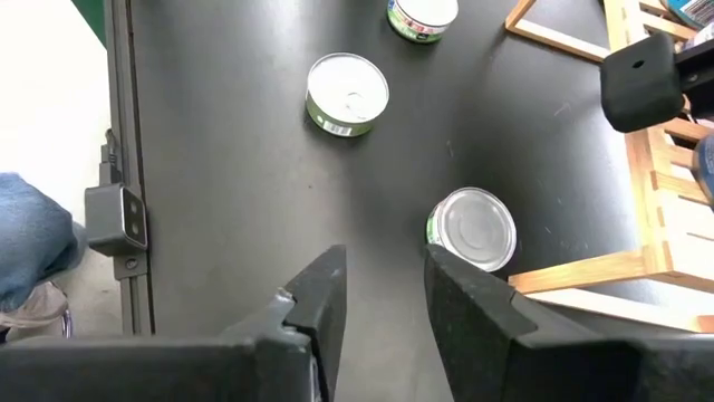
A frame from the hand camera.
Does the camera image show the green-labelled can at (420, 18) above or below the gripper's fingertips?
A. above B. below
A.

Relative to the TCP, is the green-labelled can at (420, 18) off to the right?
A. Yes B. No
A.

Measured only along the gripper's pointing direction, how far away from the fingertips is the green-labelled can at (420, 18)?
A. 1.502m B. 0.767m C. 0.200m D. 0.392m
D.

